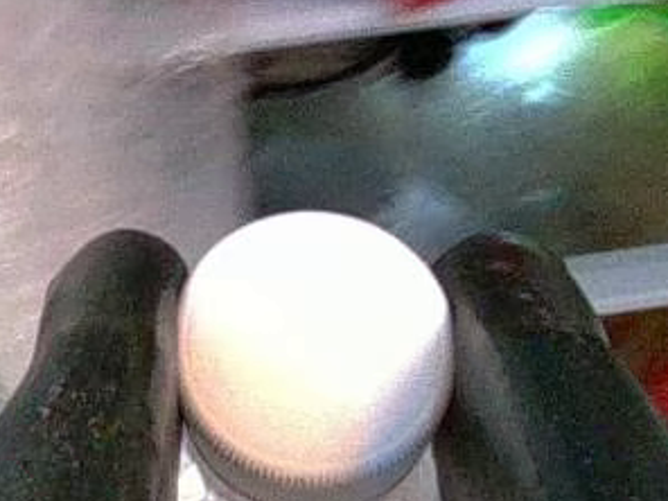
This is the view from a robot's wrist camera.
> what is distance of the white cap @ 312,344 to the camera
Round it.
It's 0.09 m away.
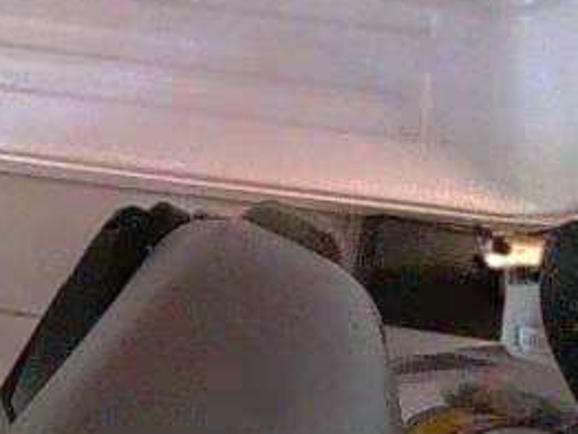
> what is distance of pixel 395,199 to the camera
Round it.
It's 0.48 m away.
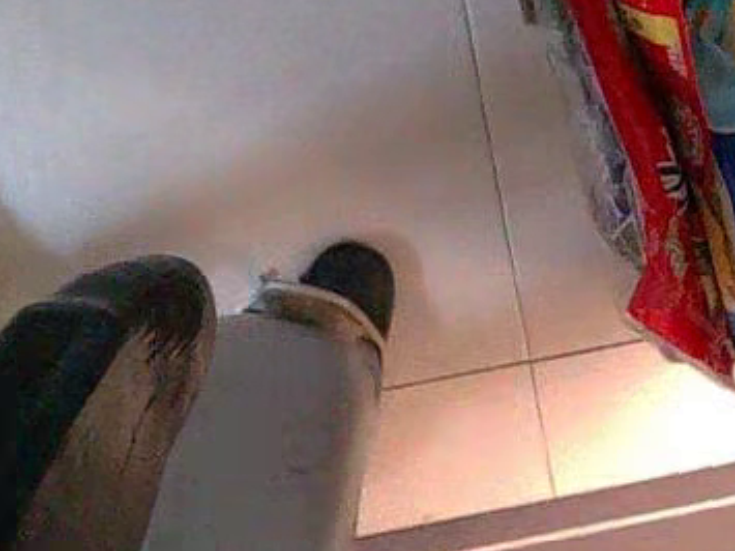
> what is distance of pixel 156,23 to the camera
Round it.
It's 0.60 m away.
